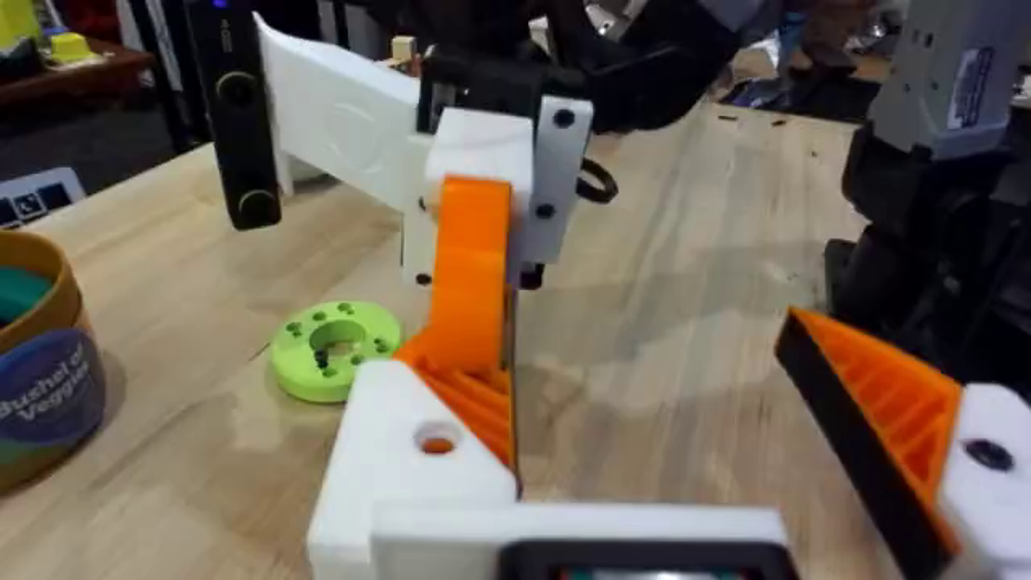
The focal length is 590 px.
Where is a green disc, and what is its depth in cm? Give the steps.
Location: (335, 348)
Edge pixels: (284, 390), (374, 303)
Span in pixels = √((374 - 284)² + (390 - 303)²) = 125 px
Real span ≈ 8.9 cm
Distance from the camera = focal length · real span / span in pixels = 590 · 8.9 / 125 = 42.0 cm
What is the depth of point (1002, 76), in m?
0.343
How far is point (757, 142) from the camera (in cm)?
78.1
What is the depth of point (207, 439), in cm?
35.4
